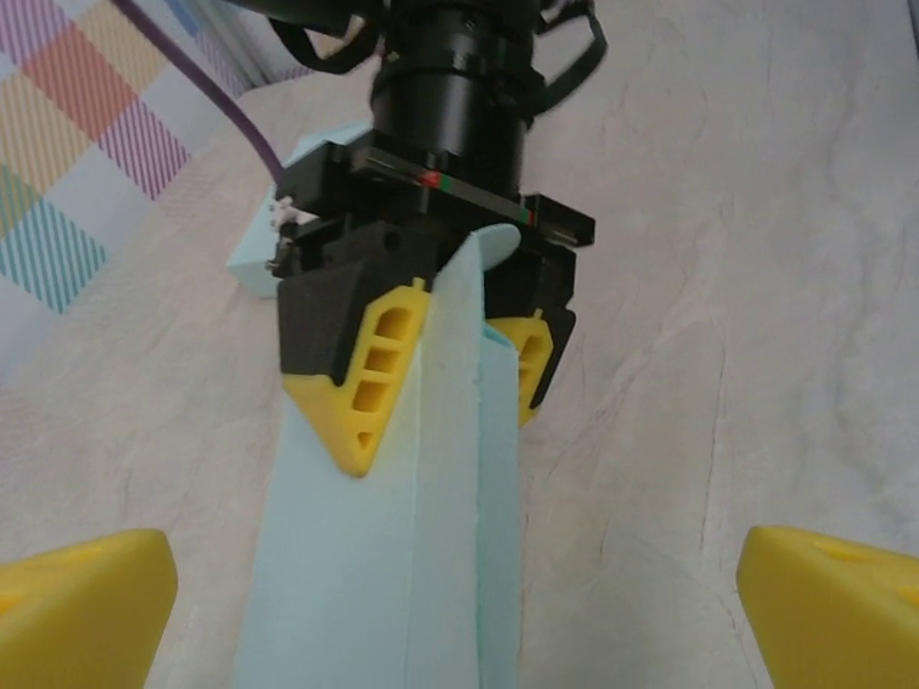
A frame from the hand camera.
hand-cam up/down offset from the gripper's centerline to the light blue paper box at (388, 573) - down 53 millimeters
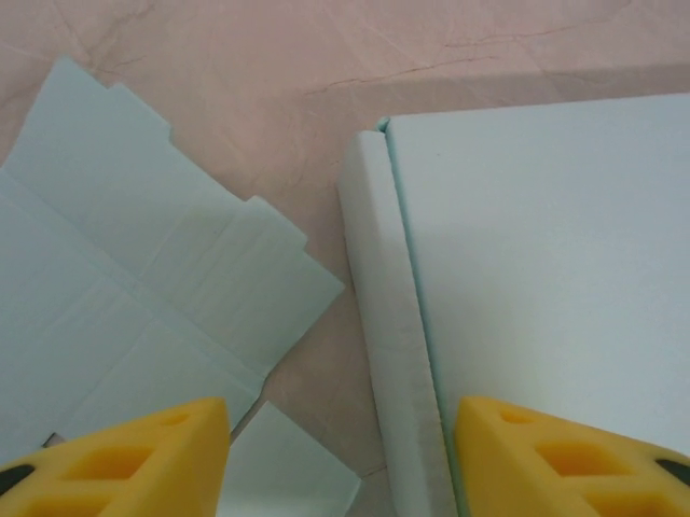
hand-cam up/down offset from the gripper's centerline to the paper at (281, 474) - down 37 millimeters
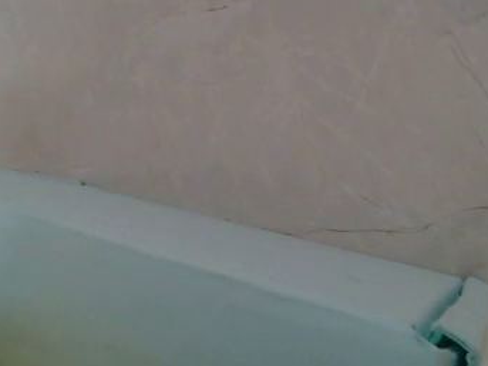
hand-cam up/down offset from the gripper's centerline to the light blue paper box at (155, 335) - up 6 millimeters
